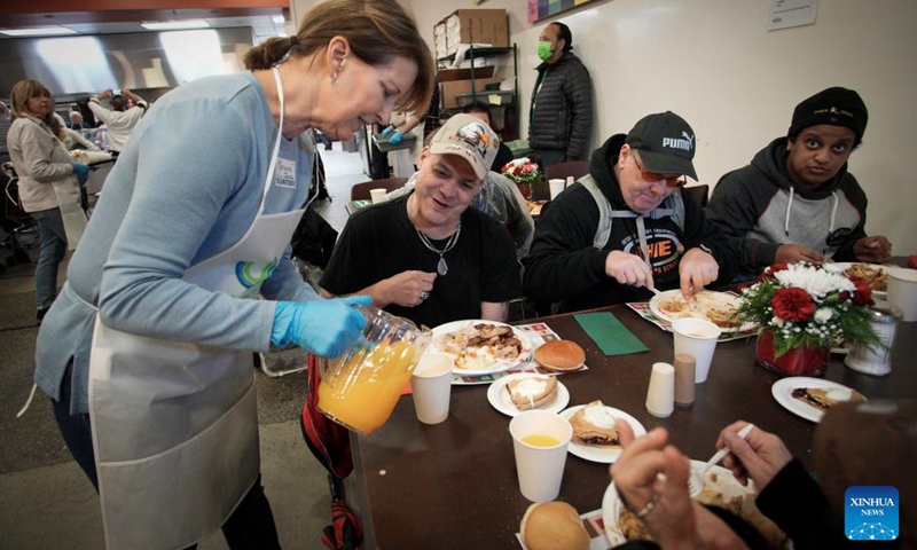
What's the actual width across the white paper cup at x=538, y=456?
I'd estimate 6.9 cm.
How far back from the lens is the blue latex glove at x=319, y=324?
Depth: 86.3 cm.
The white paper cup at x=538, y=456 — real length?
Roughly 12.7 cm.
